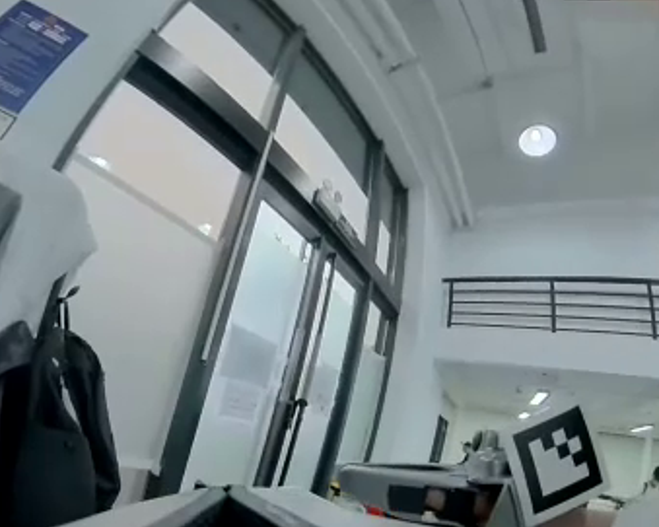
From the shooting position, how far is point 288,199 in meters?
2.09

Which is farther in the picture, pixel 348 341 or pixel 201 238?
pixel 348 341

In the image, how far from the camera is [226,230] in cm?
159.3

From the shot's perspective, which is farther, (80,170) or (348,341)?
(348,341)

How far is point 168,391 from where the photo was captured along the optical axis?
1.12 m

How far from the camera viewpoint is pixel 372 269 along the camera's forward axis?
3.06 metres

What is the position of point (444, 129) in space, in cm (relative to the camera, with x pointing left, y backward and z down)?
(-150.9, -393.5, -172.1)

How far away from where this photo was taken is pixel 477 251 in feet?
16.26

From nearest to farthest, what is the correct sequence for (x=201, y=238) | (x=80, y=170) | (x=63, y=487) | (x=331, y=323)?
(x=63, y=487) → (x=80, y=170) → (x=201, y=238) → (x=331, y=323)

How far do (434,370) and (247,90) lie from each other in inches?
162.37

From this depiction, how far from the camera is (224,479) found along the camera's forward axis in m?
1.30

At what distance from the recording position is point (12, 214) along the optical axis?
0.33m

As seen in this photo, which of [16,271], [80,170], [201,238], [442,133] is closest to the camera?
[16,271]

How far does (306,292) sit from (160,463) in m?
1.47

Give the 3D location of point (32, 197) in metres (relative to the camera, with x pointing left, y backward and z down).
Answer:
(0.646, -0.464, -0.209)

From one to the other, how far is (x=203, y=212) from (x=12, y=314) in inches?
46.25

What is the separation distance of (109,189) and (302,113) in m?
1.87

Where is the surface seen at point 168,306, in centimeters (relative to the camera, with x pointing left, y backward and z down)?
(73.5, -121.2, 17.4)

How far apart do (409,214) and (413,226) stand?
20.9 centimetres

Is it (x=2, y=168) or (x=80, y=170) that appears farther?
(x=80, y=170)

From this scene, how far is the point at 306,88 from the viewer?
270.0cm

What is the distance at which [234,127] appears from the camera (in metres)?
1.63

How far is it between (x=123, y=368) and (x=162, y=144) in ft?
3.71
